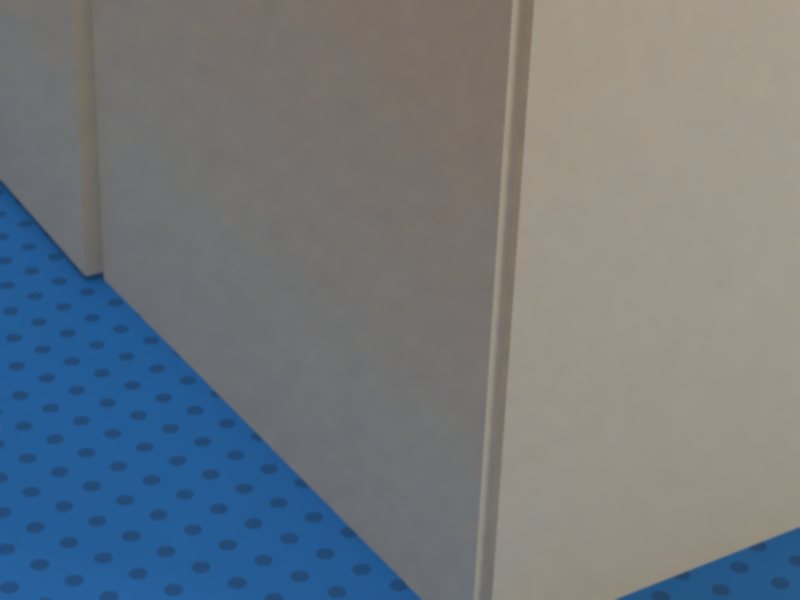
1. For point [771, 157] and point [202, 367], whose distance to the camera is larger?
Point [202, 367]
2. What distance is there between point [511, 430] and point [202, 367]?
231 mm
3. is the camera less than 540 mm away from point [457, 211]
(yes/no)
No
